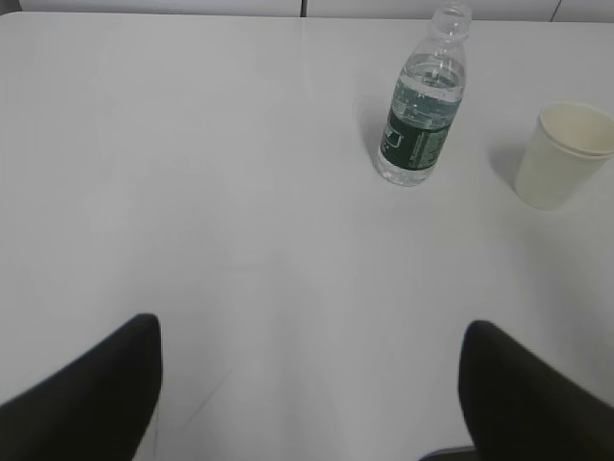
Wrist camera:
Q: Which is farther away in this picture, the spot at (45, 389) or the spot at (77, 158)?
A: the spot at (77, 158)
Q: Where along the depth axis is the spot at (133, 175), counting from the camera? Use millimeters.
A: 455 millimetres
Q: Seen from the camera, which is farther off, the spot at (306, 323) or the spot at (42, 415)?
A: the spot at (306, 323)
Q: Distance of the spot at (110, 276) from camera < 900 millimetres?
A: yes
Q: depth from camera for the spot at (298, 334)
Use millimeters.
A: 370 millimetres
